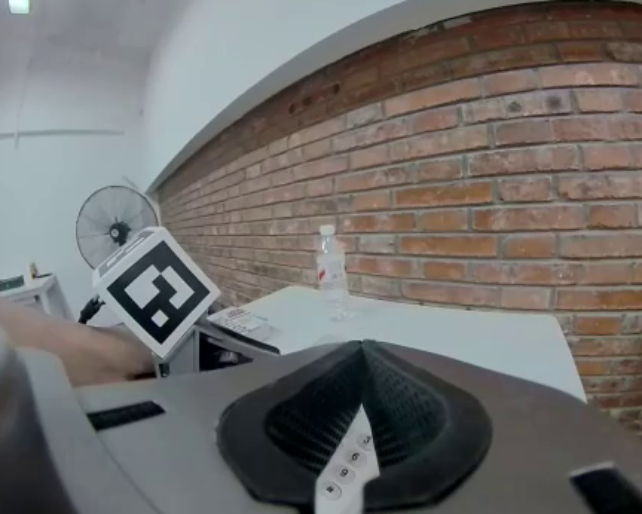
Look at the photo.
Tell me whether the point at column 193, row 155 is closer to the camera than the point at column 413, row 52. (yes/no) no
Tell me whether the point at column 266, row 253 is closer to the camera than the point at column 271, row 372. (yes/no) no
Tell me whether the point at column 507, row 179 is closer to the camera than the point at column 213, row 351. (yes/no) no
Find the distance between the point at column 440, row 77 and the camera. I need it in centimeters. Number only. 37.1
